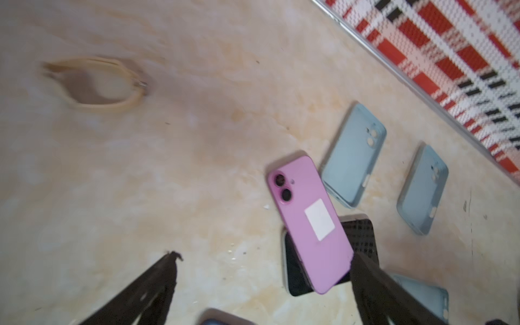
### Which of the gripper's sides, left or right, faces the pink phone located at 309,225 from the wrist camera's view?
Right.

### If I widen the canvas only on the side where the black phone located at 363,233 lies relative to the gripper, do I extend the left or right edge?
Right.

